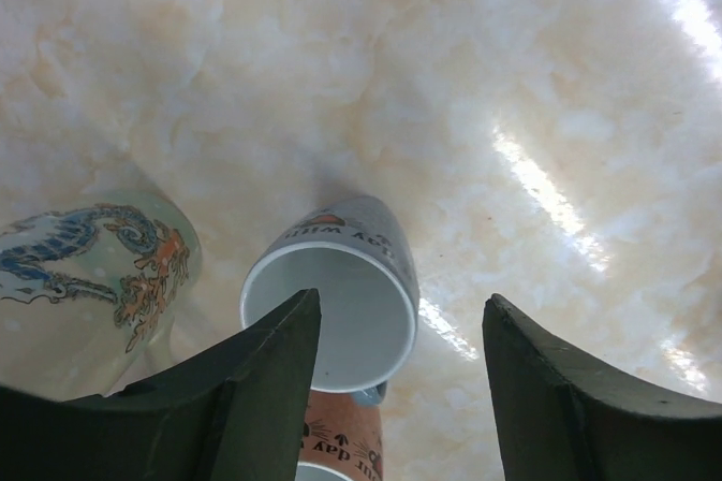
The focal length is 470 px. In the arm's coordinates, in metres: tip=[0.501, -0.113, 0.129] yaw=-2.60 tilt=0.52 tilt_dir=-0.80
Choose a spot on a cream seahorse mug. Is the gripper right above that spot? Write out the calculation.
Cream seahorse mug: at (59, 286)
Going straight down, the gripper lands at: (404, 279)
Error right in the picture ≈ -0.127 m
Error up in the picture ≈ -0.004 m
Picture right, in the arm's axes = (cos(yaw), sin(yaw)) = (cos(-2.60), sin(-2.60)) = (-0.857, -0.516)
Picture up, in the arm's axes = (-sin(yaw), cos(yaw)) = (0.516, -0.857)
Move = error right * picture right + error up * picture up = -0.127 * (-0.857, -0.516) + (-0.004) * (0.516, -0.857) = (0.107, 0.069) m
Goal = tip + move = (0.501, -0.113) + (0.107, 0.069) = (0.608, -0.044) m
Length of the move = sqrt(0.107^2 + 0.069^2) = 0.127 m
Lined up (within 0.02 m)? 0.127 >= 0.02, so no
